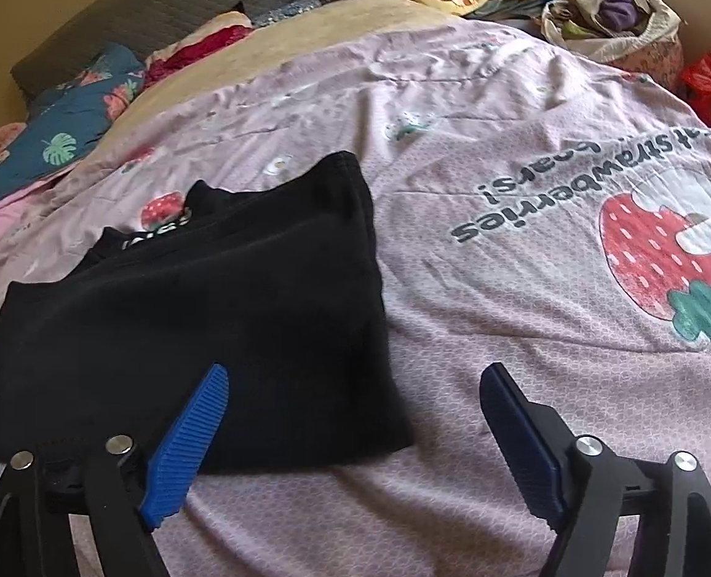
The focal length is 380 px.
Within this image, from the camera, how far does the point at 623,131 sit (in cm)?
24.1

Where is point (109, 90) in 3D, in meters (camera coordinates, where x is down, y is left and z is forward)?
(-0.677, 0.860, 0.974)

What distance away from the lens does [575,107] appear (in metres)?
0.271

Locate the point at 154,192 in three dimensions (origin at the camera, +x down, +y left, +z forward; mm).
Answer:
(-117, 250, 411)

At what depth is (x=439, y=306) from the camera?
0.190 meters

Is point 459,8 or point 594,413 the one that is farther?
point 459,8

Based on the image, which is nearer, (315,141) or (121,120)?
(315,141)

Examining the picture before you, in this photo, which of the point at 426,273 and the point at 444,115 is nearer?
the point at 426,273

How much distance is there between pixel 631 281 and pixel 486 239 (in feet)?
0.299

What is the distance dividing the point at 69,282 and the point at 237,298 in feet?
0.851

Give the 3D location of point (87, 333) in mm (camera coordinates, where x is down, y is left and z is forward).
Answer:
(38, 206, 236)

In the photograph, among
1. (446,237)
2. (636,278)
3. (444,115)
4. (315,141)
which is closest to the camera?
(636,278)

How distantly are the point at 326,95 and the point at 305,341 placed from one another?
1.245 feet

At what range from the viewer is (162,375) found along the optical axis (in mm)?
197

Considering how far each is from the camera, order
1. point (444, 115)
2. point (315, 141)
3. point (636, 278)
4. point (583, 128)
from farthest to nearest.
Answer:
point (315, 141) → point (444, 115) → point (583, 128) → point (636, 278)

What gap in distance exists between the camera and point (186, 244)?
0.954 ft

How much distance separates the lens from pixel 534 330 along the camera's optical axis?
0.165 meters

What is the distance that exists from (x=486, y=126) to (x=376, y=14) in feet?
2.677

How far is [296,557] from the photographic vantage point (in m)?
0.130

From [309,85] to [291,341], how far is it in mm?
442

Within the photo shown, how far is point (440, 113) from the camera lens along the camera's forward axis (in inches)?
13.30

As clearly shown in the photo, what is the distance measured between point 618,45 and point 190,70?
1481 millimetres

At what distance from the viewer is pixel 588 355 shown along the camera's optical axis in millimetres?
150
